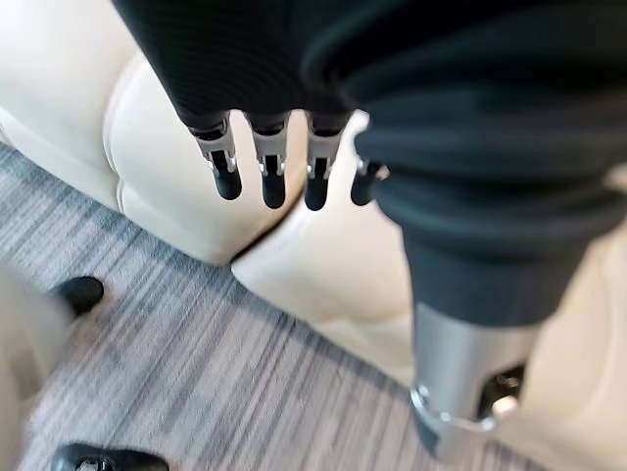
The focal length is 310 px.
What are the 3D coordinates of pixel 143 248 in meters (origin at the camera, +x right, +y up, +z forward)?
(-0.376, 0.009, 0.658)

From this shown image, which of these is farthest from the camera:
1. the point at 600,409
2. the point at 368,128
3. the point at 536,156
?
the point at 600,409

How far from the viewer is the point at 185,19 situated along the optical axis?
0.06 m

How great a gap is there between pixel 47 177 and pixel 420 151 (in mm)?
815

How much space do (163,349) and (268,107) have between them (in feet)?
2.18

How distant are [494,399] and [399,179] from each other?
1.97 inches

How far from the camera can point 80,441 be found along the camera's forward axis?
538 millimetres

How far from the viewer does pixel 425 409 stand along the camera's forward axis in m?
0.07

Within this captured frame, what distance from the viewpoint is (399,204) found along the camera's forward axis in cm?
6.6

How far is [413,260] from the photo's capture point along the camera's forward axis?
66 mm

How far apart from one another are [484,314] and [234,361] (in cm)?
68.6

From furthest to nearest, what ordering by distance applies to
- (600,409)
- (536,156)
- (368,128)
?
(600,409) > (368,128) > (536,156)

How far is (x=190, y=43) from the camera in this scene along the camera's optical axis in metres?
0.06

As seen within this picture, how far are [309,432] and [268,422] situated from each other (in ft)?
0.32

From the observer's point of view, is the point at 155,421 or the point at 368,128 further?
the point at 155,421

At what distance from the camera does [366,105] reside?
2.41 inches

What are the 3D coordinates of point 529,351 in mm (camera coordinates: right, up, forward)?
(43, -20, 63)

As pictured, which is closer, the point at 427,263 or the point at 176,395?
the point at 427,263

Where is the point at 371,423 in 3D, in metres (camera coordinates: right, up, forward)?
(0.128, -0.418, 0.755)

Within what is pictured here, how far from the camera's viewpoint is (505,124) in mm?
43

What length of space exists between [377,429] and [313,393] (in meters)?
0.19

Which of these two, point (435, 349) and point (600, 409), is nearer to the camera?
point (435, 349)

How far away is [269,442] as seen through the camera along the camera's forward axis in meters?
0.66
